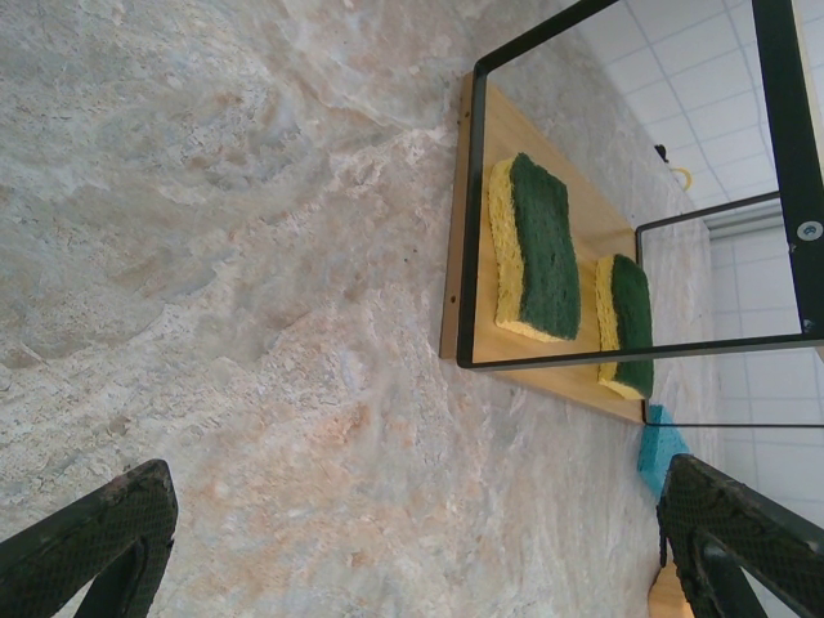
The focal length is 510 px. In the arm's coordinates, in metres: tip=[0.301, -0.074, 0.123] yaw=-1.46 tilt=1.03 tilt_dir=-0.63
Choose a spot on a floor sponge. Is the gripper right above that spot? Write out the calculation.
Floor sponge: pixel (538, 289)
Going straight down, the gripper lands at: (163, 455)
Error right in the image ~ 0.198 m
Error up in the image ~ 0.089 m
Image right, in the arm's axes = (cos(yaw), sin(yaw)) = (cos(-1.46), sin(-1.46)) = (0.111, -0.994)
Image up, in the arm's axes = (-sin(yaw), cos(yaw)) = (0.994, 0.111)
Move = error right * image right + error up * image up = 0.198 * (0.111, -0.994) + 0.089 * (0.994, 0.111) = (0.110, -0.187) m
Target = tip + move = (0.301, -0.074) + (0.110, -0.187) = (0.411, -0.261) m
Length of the move = sqrt(0.110**2 + (-0.187)**2) = 0.217 m
Lined up (within 0.02 m)? 0.217 >= 0.02, so no
